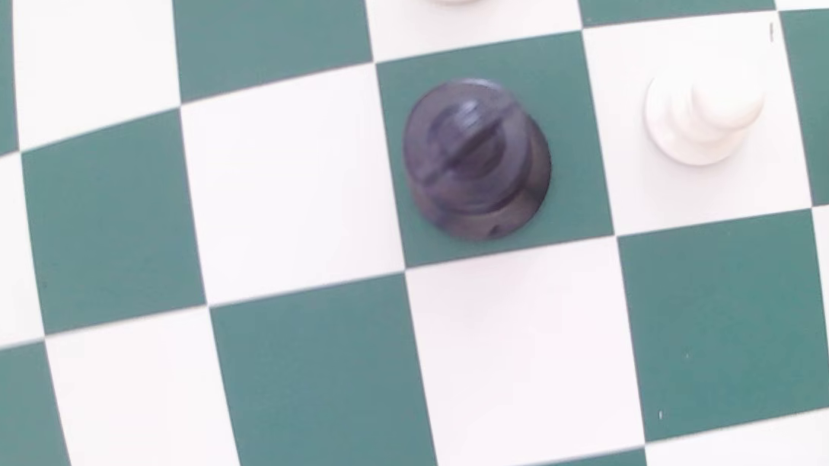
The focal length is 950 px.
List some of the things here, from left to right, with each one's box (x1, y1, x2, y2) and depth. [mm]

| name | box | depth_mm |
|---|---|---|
| black chess pawn | [403, 79, 551, 241] | 120 |
| white chess pawn | [645, 70, 766, 166] | 147 |

